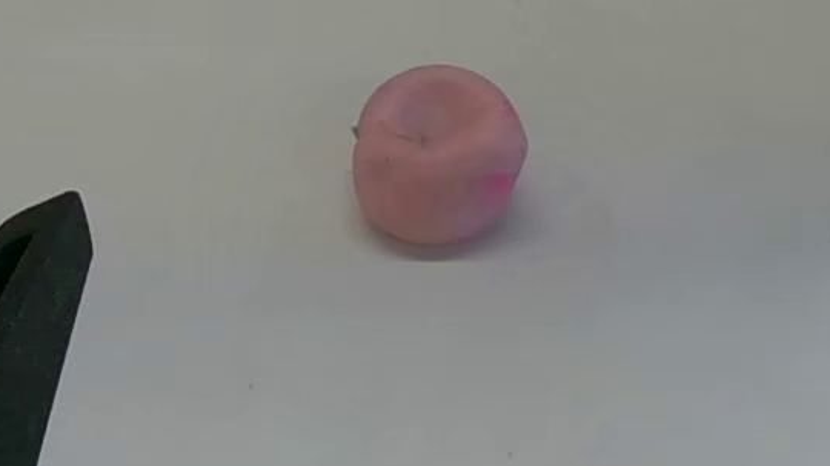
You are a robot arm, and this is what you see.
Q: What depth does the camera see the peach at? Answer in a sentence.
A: The peach sits 31.7 centimetres from the camera.
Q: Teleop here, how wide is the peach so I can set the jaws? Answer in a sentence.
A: The physical width of the peach comes out to 5.5 centimetres.
